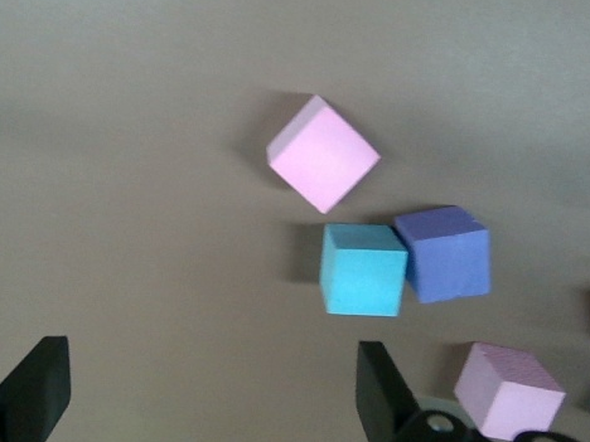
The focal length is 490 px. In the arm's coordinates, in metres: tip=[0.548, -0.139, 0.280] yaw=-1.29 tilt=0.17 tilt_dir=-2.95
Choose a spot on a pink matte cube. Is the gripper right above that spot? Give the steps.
Pink matte cube: pixel (320, 155)
Spot straight below the gripper: (237, 168)
Error right in the image ~ 0.066 m
Error up in the image ~ 0.023 m
Image right, in the arm's axes = (cos(yaw), sin(yaw)) = (cos(-1.29), sin(-1.29)) = (0.277, -0.961)
Image up, in the arm's axes = (-sin(yaw), cos(yaw)) = (0.961, 0.277)
Move = error right * image right + error up * image up = 0.066 * (0.277, -0.961) + 0.023 * (0.961, 0.277) = (0.040, -0.057) m
Target = tip + move = (0.548, -0.139) + (0.040, -0.057) = (0.588, -0.196) m
Length of the move = sqrt(0.040**2 + (-0.057)**2) = 0.070 m
Lined up (within 0.02 m)? 0.070 >= 0.02, so no
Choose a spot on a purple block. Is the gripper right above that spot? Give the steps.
Purple block: pixel (446, 241)
Spot straight below the gripper: (237, 168)
Error right in the image ~ 0.170 m
Error up in the image ~ -0.051 m
Image right, in the arm's axes = (cos(yaw), sin(yaw)) = (cos(-1.29), sin(-1.29)) = (0.277, -0.961)
Image up, in the arm's axes = (-sin(yaw), cos(yaw)) = (0.961, 0.277)
Move = error right * image right + error up * image up = 0.170 * (0.277, -0.961) + (-0.051) * (0.961, 0.277) = (-0.002, -0.177) m
Target = tip + move = (0.548, -0.139) + (-0.002, -0.177) = (0.546, -0.316) m
Length of the move = sqrt((-0.002)**2 + (-0.177)**2) = 0.177 m
Lined up (within 0.02 m)? 0.177 >= 0.02, so no
